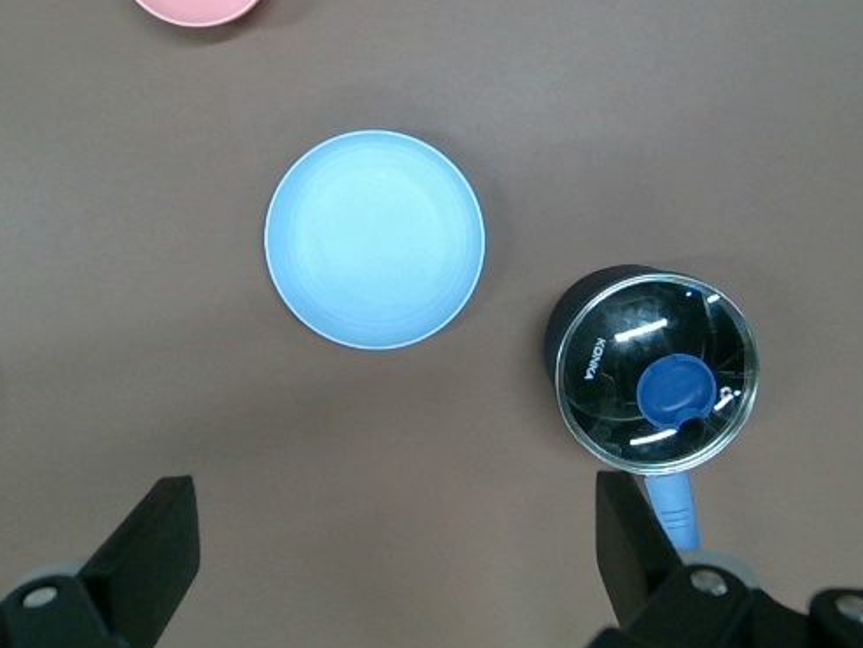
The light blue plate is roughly 20.0 cm across.
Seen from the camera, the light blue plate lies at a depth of 63.1 cm.
